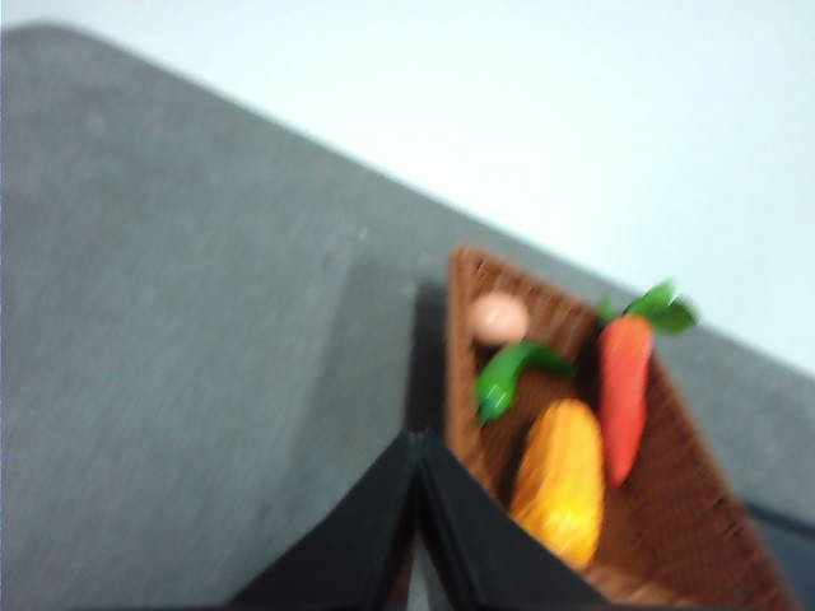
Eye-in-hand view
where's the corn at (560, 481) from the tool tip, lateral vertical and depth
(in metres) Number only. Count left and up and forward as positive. [-0.073, -0.118, 0.142]
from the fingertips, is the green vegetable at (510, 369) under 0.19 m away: no
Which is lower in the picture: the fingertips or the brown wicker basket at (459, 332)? the fingertips
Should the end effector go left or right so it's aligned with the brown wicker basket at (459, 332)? right
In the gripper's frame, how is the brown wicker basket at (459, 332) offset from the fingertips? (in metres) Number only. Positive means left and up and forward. [-0.025, -0.070, 0.226]
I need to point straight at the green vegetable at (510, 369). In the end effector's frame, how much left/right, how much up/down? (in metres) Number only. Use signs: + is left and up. [-0.064, -0.112]
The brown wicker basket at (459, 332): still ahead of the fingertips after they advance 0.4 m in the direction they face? no
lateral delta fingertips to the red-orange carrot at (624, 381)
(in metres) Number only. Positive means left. -0.158
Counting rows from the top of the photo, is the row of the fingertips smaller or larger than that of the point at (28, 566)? smaller
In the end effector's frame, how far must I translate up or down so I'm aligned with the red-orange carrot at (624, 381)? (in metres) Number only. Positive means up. -0.139
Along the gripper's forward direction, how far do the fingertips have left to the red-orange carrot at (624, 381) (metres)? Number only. 0.291
